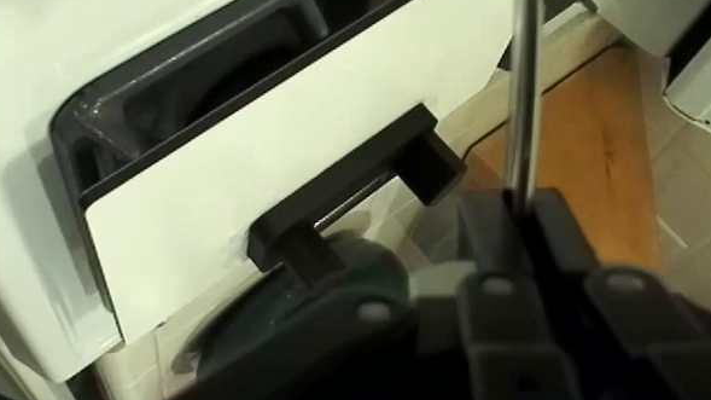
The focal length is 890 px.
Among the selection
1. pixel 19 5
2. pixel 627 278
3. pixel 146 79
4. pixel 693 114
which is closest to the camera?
pixel 627 278

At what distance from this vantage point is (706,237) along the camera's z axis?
103.9 cm

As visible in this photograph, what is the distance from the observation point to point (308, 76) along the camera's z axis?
408 mm

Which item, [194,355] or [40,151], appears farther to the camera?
[194,355]

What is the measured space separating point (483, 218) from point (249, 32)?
10.09 inches

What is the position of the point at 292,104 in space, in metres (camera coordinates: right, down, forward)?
(-0.030, -0.046, 0.421)

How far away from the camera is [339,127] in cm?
49.0

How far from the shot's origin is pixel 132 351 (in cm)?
68.5

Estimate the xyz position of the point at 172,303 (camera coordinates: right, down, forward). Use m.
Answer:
(-0.110, 0.061, 0.535)

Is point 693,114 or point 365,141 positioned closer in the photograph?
point 365,141

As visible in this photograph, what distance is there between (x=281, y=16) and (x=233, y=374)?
0.306 meters

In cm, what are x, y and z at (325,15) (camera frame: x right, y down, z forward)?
(-1.5, -8.9, 42.0)

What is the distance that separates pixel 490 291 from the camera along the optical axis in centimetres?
12.7

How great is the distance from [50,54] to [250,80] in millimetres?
116

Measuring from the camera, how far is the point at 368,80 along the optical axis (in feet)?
1.525

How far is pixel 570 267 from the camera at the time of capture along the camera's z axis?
0.451ft

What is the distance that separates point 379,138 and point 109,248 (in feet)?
0.657

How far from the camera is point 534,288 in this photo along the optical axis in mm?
130

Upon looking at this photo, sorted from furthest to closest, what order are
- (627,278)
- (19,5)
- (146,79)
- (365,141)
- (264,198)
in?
(365,141), (264,198), (146,79), (19,5), (627,278)

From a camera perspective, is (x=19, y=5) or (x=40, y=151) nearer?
(x=19, y=5)

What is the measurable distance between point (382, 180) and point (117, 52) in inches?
10.51

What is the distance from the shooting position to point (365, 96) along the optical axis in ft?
1.582

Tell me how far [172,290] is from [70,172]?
0.512 ft
